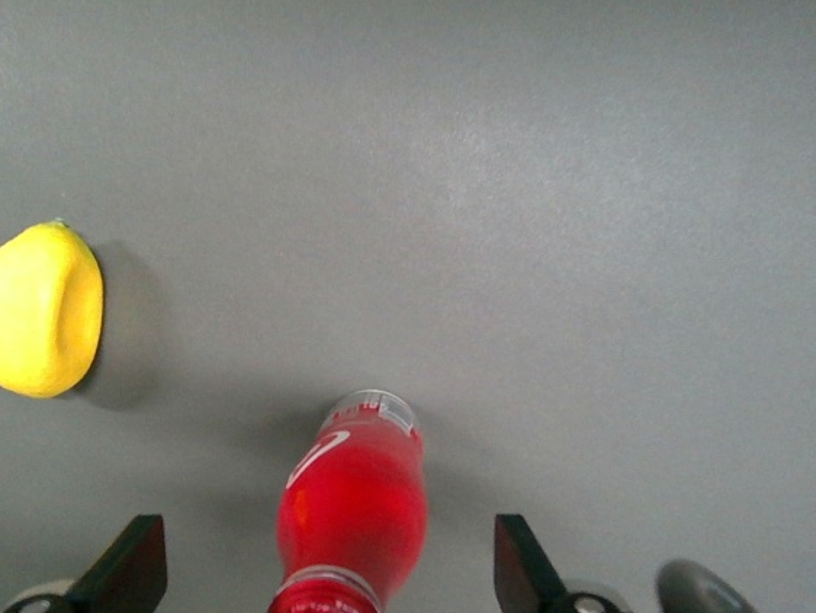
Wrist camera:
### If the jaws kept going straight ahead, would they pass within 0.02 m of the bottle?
yes

